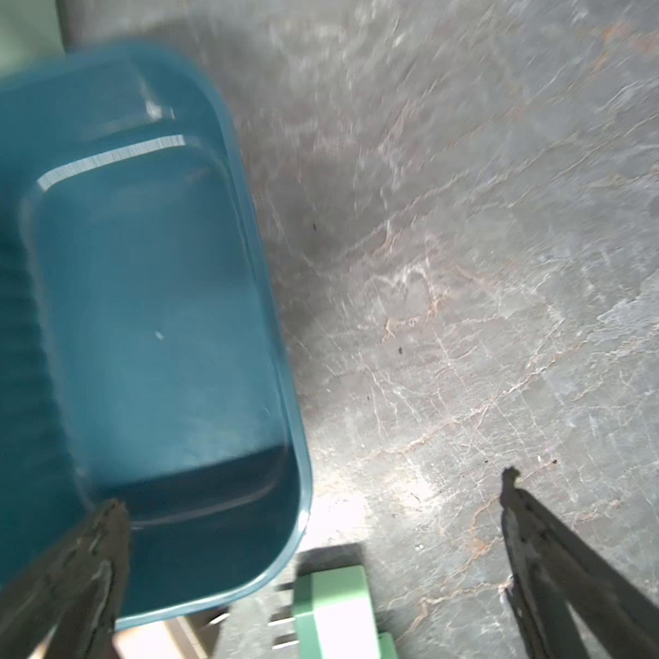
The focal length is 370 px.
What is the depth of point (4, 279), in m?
0.220
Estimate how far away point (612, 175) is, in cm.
22.8
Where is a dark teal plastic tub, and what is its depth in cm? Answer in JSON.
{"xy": [105, 355], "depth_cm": 23.5}
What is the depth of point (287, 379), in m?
0.170
